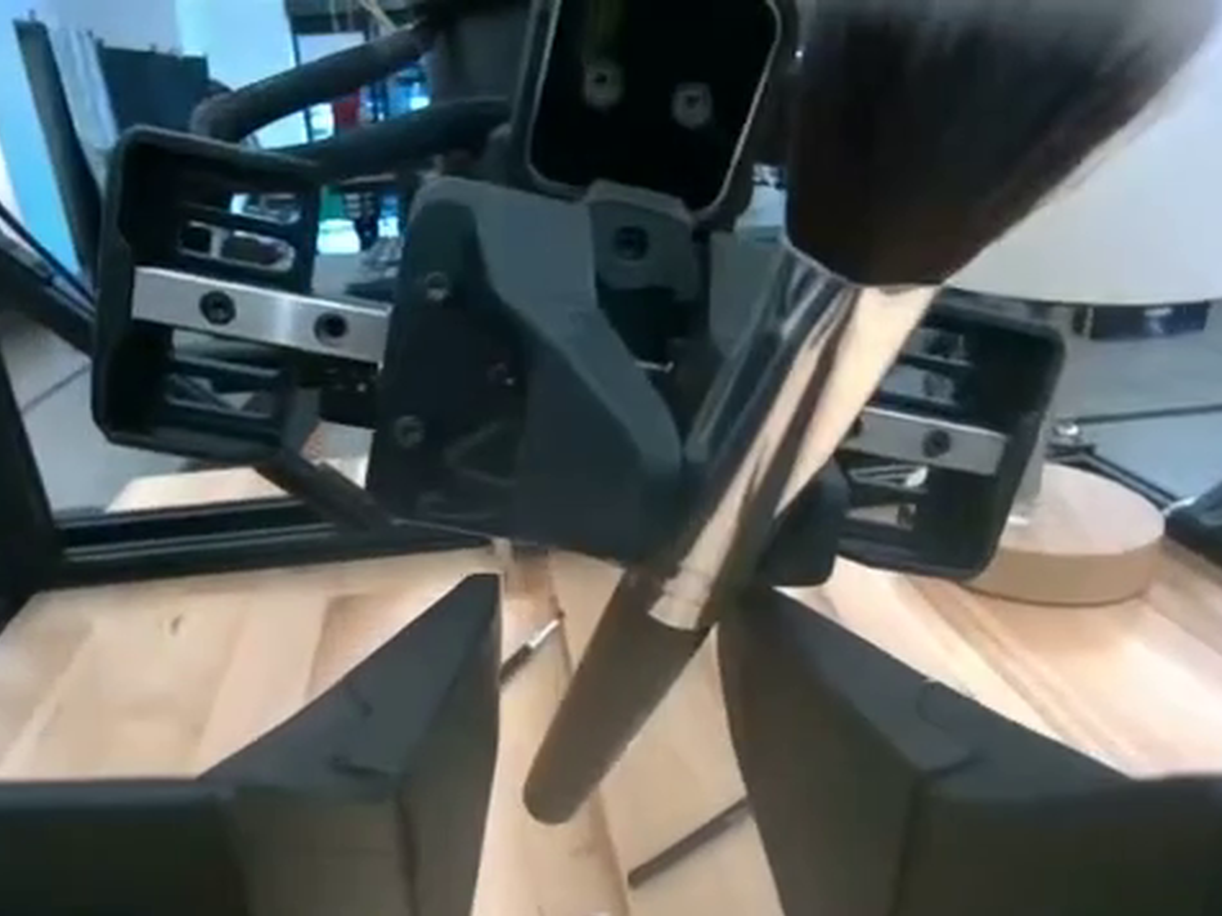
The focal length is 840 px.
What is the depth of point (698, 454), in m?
0.089
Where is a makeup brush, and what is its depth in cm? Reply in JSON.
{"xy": [960, 101], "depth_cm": 6.0}
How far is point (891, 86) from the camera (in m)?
0.062
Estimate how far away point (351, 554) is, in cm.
54.7
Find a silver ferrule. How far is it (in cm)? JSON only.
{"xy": [816, 356], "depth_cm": 7.7}
